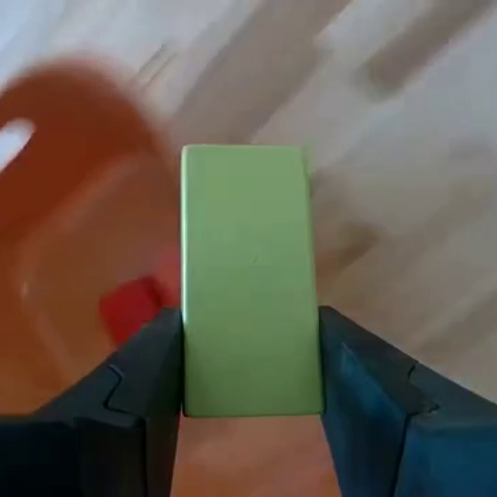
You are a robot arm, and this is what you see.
What is the distance between the camera and the green block, in centimetres? Tell me briefly. -> Depth: 9.3 cm.
The length of the green block is what, in centimetres? Tell me briefly. -> Somewhere around 6.0 cm.
From this photo, how wide is the green block, in centimetres? Tell me briefly. -> Close to 2.9 cm.
